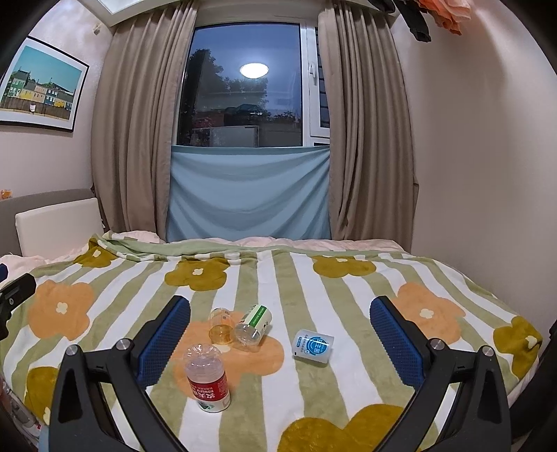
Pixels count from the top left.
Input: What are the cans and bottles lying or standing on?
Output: a striped, flowered bedspread
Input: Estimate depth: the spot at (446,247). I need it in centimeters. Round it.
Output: 95cm
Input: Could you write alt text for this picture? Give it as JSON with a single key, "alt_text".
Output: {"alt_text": "A robot gripper's view of a bed with a striped, flowered cover and a few drink containers on it, in front of a tall curtained window."}
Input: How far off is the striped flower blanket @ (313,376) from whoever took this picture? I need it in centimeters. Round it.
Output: 34cm
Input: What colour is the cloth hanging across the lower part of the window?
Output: The cloth is light blue.
